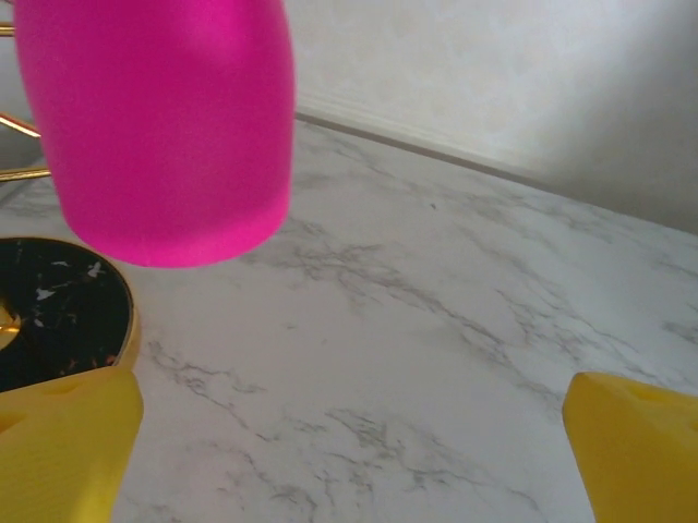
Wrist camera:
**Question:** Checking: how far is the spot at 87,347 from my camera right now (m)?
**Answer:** 0.240 m

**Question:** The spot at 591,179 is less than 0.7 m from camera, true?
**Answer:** yes

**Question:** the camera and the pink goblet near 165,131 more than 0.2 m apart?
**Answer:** no

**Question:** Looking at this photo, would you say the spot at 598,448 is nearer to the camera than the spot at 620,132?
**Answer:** yes

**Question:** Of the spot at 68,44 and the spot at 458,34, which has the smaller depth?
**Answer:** the spot at 68,44

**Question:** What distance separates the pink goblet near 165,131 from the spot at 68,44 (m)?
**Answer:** 0.028 m

